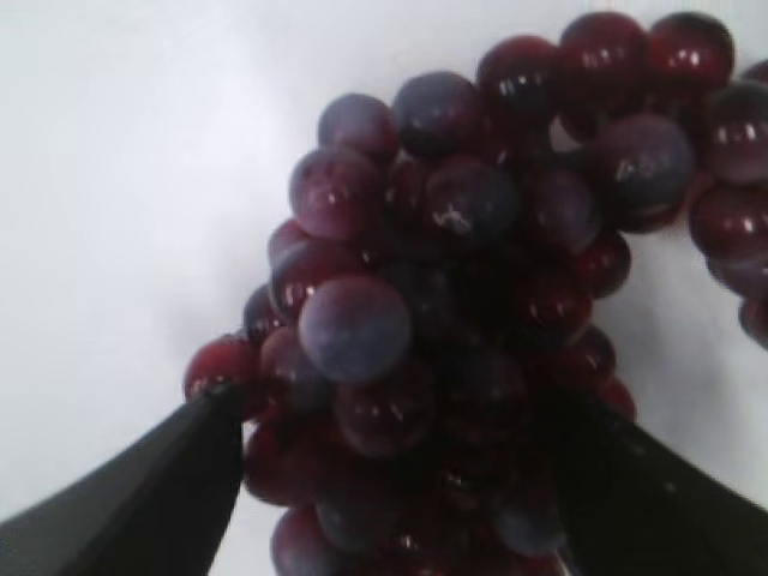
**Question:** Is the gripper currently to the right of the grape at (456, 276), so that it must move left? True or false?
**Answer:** false

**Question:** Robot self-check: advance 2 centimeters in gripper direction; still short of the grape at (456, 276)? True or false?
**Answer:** false

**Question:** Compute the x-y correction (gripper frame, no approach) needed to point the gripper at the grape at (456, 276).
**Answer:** right: 1.2 centimeters, up: 3.0 centimeters

